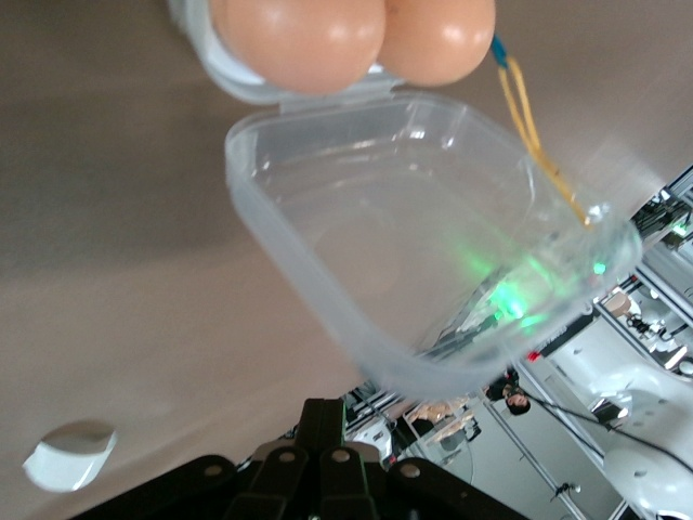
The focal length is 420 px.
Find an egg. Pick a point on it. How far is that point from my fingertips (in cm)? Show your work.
Where the fingertips would meet: at (323, 423), depth ≈ 16.4 cm
Egg: at (309, 46), depth ≈ 10.0 cm
Ahead = object depth - fingertip depth = 10.0 - 16.4 = -6.4 cm
Right of the fingertips ≈ 0.1 cm
Down from the fingertips ≈ -11.5 cm
Straight-line distance = √(ahead² + right² + down²) = √((-6.4)² + 0.1² + (-11.5)²) = 13.2 cm
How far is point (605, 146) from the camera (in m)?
0.518
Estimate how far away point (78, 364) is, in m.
0.236
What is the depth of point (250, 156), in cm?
13.1
